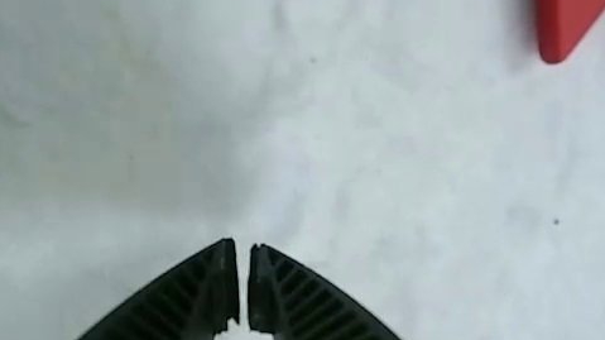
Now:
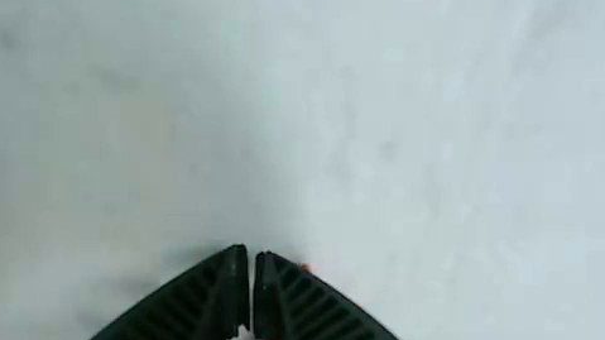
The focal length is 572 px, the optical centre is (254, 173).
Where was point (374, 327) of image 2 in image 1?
on the gripper
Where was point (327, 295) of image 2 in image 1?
on the gripper
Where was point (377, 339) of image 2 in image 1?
on the gripper
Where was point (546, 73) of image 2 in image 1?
out of view
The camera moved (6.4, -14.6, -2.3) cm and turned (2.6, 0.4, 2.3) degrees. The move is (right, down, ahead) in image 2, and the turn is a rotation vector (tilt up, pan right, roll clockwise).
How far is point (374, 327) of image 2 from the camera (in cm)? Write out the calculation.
Same point in image 1: it moves with the camera, so can't triangulate
Depth by eye ≈ 10.0 cm
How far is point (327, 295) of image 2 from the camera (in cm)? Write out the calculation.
Same point in image 1: it moves with the camera, so can't triangulate
Depth by eye ≈ 10.8 cm
